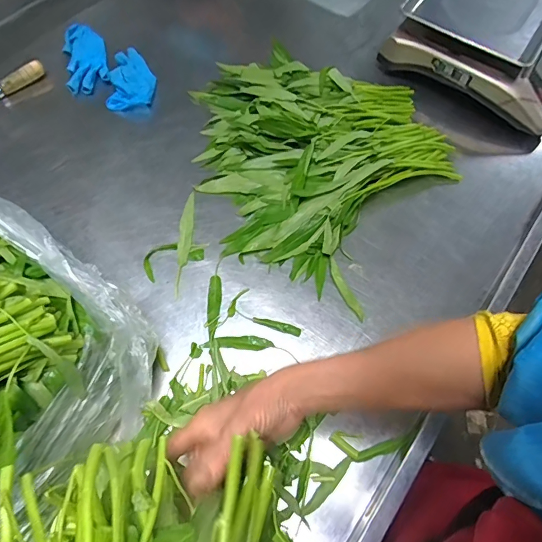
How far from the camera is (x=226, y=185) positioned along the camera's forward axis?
67.3 cm

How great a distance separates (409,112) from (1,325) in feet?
2.281

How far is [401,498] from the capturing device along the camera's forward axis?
0.469m

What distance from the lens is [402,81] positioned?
81.8 cm

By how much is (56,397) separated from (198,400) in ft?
0.585

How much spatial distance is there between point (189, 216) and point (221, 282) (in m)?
0.123

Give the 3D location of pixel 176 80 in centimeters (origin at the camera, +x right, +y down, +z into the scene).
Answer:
(-17.6, -35.4, 76.9)

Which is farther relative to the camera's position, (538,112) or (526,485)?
(538,112)

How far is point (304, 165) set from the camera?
647 mm

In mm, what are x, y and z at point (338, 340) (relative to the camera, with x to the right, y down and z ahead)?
(95, 98, 582)

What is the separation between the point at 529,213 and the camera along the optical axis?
0.693 metres

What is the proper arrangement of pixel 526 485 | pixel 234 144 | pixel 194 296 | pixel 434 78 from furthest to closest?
1. pixel 434 78
2. pixel 234 144
3. pixel 194 296
4. pixel 526 485

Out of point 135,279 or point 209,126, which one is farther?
point 209,126

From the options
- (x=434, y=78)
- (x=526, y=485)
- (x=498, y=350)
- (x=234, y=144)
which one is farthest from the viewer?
(x=434, y=78)

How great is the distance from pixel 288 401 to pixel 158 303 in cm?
29.9

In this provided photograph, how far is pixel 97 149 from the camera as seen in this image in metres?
0.709

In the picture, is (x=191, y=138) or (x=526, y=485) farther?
(x=191, y=138)

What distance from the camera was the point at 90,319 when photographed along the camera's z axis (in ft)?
1.399

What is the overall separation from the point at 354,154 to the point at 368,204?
0.271 feet

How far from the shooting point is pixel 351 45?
849mm

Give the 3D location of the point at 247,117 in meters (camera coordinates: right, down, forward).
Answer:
(-0.039, -0.255, 0.690)

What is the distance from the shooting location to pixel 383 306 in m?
0.604

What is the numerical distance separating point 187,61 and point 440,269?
59.8cm
